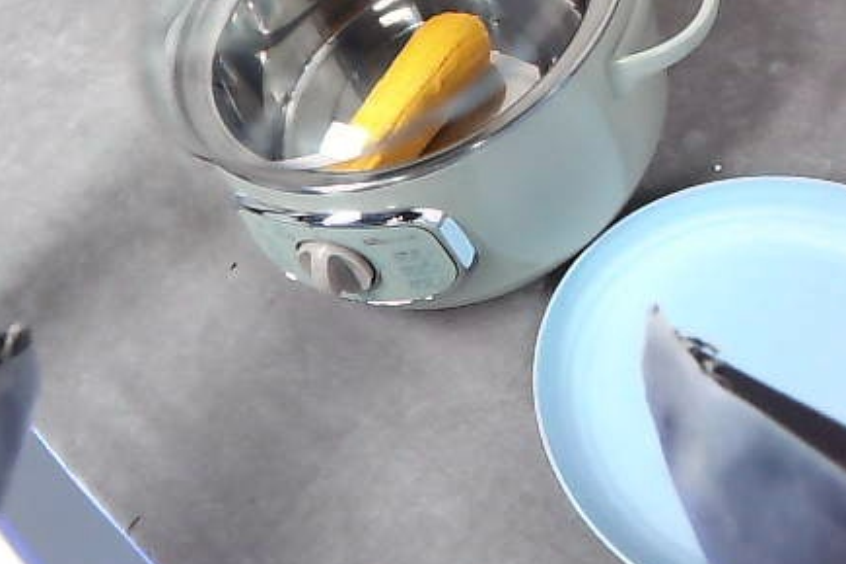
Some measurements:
Laterally, the corn near x=421, y=86 lies away from the gripper tips by 3.9 centimeters to the right.
In the pointing direction, the distance still to close between the jaws and the corn near x=421, y=86 is 33.4 centimeters.
